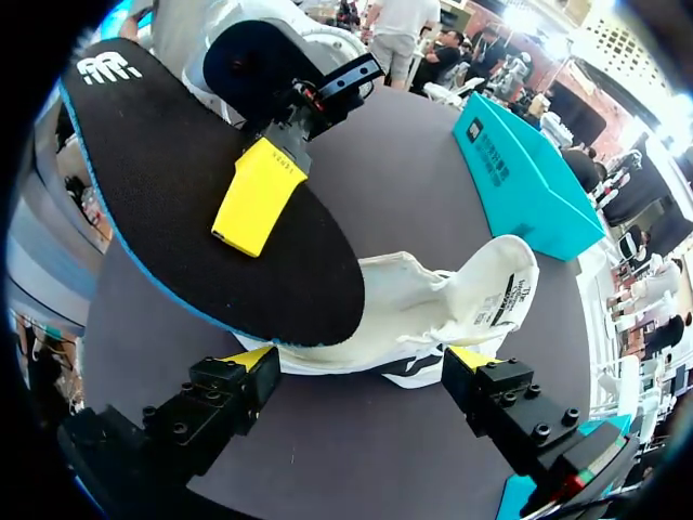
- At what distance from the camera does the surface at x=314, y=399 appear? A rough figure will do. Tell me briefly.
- Maybe 19 centimeters.
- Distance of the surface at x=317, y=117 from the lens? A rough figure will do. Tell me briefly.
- Somewhere near 11 centimeters.
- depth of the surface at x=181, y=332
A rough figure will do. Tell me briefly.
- Roughly 19 centimeters.
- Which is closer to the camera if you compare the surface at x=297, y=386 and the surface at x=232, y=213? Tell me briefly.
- The surface at x=232, y=213 is closest.
